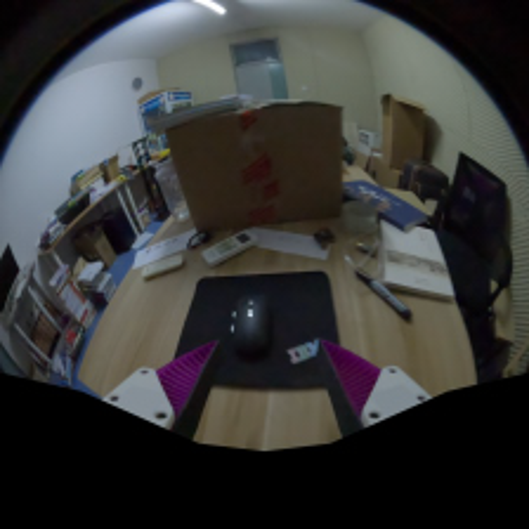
Out of the large cardboard box seen at (277,161) and the notebook seen at (412,260), which one is the farther away? Answer in a sentence.
Comparing the notebook seen at (412,260) and the large cardboard box seen at (277,161), the more distant object is the large cardboard box.
For my lab report, what is the width of the mouse? Answer in a sentence.
To fit around the mouse, the fingers should spread 5.5 centimeters.
Tell me the distance from the camera to the mouse. Answer in a sentence.
Looking through the camera, the mouse is about 29.4 centimeters away.
